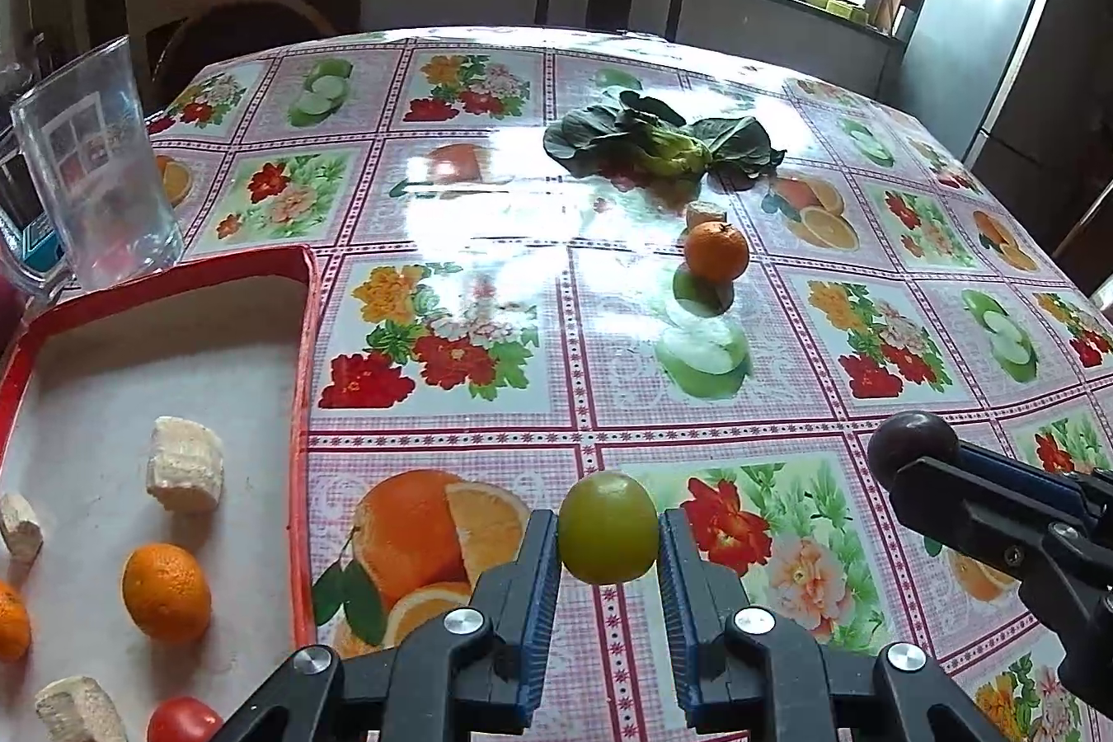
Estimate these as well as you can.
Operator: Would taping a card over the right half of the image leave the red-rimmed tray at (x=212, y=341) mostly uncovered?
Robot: yes
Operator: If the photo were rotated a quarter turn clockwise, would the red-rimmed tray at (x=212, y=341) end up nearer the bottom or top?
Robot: top
